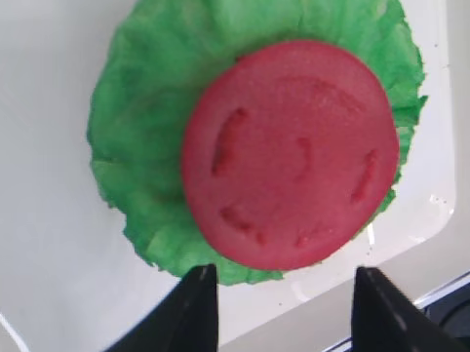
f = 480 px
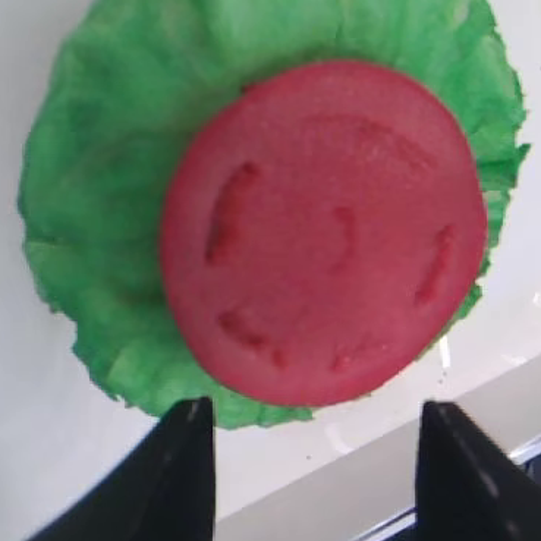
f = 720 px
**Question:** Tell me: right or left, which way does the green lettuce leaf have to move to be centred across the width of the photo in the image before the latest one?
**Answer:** Right

